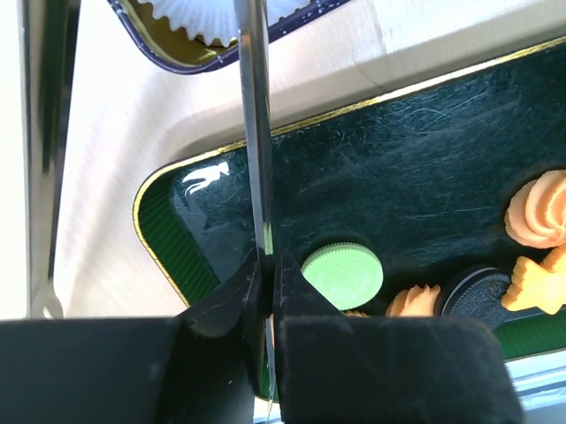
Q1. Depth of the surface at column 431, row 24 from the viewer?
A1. It's about 129 millimetres away.

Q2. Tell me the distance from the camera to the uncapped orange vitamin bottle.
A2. The camera can't see the uncapped orange vitamin bottle from here.

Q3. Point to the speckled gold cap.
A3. No speckled gold cap in view, so I can't say.

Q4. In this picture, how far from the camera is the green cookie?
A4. Approximately 181 millimetres.

